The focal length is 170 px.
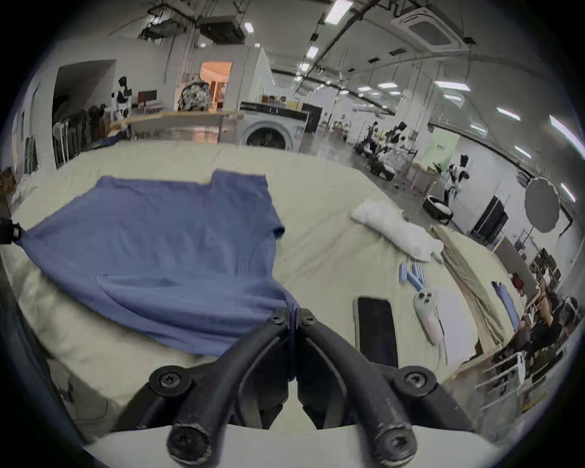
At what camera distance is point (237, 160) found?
0.681 meters

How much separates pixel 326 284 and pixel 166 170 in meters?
0.650

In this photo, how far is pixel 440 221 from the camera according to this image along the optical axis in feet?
9.251

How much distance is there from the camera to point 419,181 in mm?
4269

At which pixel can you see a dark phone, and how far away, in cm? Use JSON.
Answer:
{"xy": [377, 329], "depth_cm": 24.9}

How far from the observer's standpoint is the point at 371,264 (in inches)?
15.17

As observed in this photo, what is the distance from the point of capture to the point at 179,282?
231 millimetres

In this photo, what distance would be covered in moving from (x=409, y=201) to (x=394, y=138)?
158.0 cm

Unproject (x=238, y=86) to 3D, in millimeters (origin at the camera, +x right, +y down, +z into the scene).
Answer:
(-1818, -4971, 4257)

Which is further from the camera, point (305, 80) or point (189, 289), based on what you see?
point (305, 80)

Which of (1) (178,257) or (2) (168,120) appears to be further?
(2) (168,120)

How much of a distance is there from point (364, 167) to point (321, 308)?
16.342ft

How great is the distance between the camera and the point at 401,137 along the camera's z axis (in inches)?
122.12

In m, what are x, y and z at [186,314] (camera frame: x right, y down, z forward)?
(-0.139, 0.106, 0.183)

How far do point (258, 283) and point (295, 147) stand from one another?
4.749 feet

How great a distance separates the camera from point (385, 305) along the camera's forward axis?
0.290 m

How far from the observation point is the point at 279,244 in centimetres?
36.8
